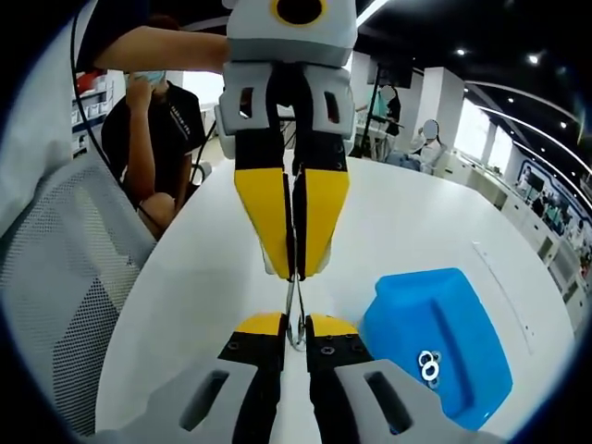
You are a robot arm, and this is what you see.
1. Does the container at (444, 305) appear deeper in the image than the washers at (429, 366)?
yes
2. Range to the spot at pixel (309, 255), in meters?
~0.081 m
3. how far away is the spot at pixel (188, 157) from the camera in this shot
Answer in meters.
~0.718 m
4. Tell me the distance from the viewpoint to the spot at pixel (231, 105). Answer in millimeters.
~84 mm
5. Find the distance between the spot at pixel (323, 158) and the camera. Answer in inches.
~3.4 in
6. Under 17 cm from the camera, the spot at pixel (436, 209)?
no
